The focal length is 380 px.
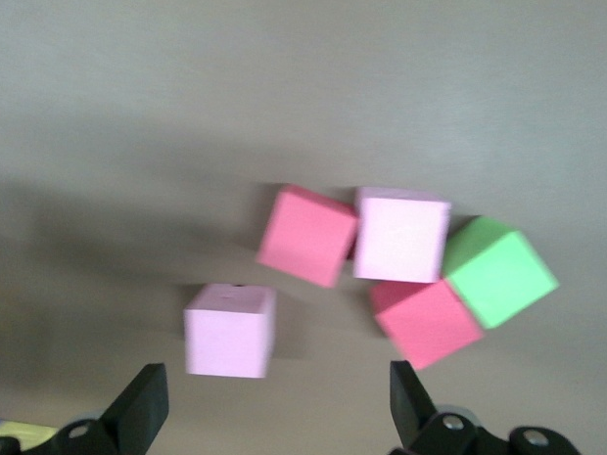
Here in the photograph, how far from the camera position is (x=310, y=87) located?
0.317m

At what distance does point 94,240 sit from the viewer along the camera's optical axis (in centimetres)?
35.9

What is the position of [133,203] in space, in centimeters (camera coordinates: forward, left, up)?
(34.9, 15.7, 2.3)

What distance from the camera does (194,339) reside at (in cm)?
30.8

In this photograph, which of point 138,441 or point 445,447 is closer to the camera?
point 445,447

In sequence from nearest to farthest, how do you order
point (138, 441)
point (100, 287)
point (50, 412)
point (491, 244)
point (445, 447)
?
point (445, 447) → point (138, 441) → point (491, 244) → point (100, 287) → point (50, 412)

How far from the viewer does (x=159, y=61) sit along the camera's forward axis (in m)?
0.319

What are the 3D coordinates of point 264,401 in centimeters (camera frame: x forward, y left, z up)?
(38.9, 4.0, -18.0)

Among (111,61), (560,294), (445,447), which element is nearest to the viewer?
(445,447)

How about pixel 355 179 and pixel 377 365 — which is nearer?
pixel 355 179

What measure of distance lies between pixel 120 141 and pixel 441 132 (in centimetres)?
27.9

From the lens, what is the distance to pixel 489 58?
0.994 ft

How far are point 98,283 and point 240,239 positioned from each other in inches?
5.90

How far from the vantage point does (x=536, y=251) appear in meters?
0.336

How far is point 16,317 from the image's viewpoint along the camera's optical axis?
1.253 ft

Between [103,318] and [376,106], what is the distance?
0.330 m

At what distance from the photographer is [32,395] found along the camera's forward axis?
1.319 feet

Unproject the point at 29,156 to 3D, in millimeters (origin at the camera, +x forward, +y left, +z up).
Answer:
(344, 250, 65)

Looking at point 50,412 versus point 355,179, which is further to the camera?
point 50,412

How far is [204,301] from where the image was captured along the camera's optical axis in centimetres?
31.9

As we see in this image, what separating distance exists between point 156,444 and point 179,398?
67 mm

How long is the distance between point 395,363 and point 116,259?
307 mm

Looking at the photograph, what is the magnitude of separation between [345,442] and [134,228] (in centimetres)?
30.5
